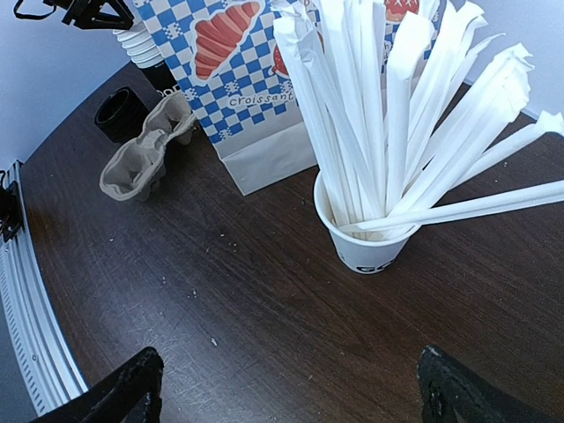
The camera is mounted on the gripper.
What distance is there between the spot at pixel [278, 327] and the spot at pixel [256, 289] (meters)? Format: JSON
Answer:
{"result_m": 0.047}
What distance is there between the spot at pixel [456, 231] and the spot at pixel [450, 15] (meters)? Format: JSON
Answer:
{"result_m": 0.231}
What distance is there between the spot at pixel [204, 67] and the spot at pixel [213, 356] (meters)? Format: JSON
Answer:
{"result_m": 0.272}
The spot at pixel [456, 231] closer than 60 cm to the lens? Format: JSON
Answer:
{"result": true}
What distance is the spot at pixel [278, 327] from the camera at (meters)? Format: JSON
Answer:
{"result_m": 0.283}
